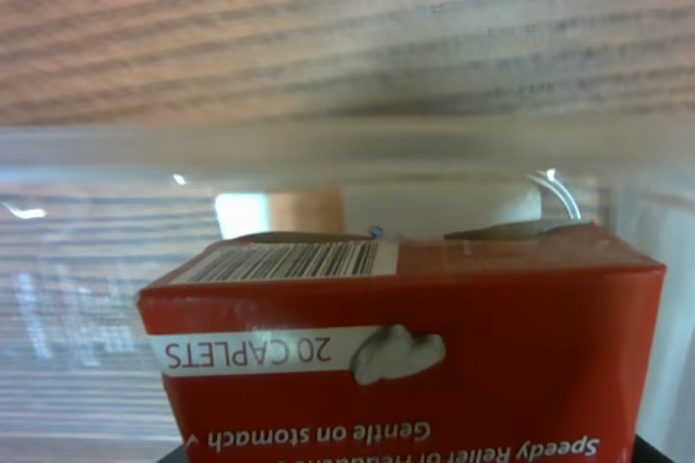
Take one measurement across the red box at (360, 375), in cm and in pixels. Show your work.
True span ≈ 6.2 cm
Edges: (164, 379), (644, 370)
Span in the image = √((644 − 164)² + (379 − 370)²) = 480 px
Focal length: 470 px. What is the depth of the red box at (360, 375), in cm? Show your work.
Depth = focal length × true span ÷ span in the image = 470 × 6.2 ÷ 480 = 6.1 cm
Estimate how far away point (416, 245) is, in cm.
7.1
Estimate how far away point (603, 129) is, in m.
0.14
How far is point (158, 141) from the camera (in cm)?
15.5
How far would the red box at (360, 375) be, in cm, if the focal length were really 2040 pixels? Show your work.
Depth = focal length × true span ÷ span in the image = 2040 × 6.2 ÷ 480 = 26.4 cm
